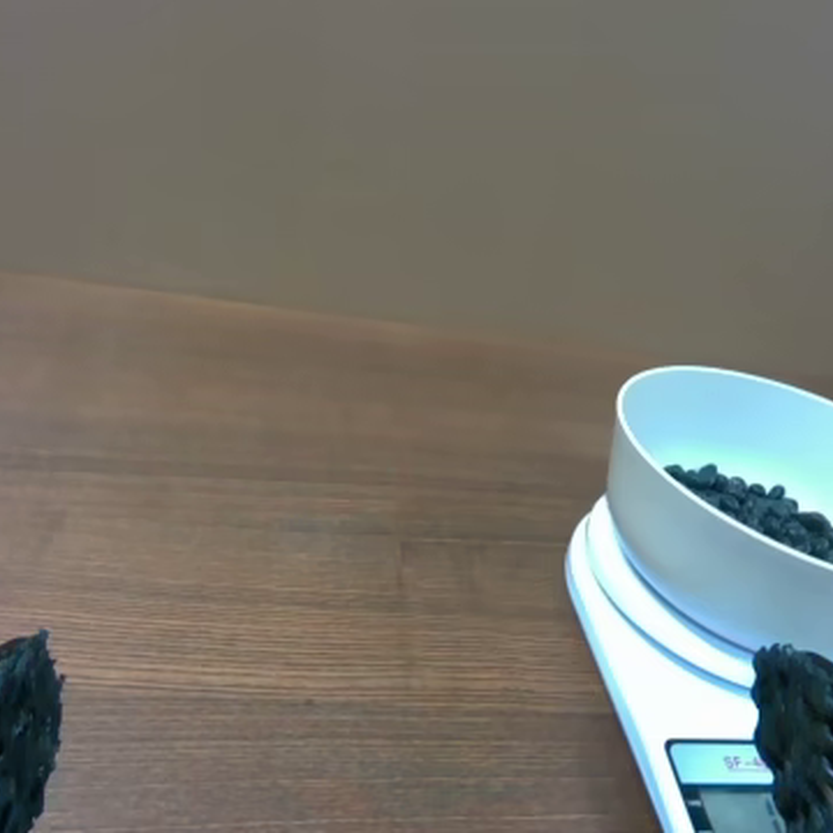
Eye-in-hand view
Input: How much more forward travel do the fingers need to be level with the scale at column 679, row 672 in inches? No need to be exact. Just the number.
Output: 6
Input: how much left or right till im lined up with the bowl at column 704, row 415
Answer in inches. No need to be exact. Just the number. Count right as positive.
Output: 6
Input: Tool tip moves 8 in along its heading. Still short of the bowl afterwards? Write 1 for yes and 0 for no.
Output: 1
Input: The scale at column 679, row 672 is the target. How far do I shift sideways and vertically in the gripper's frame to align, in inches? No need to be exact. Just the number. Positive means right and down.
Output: (4, 6)
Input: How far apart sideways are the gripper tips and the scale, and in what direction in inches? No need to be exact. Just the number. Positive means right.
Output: 4
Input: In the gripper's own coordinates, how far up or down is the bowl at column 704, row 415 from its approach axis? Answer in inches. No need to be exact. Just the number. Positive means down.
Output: 4
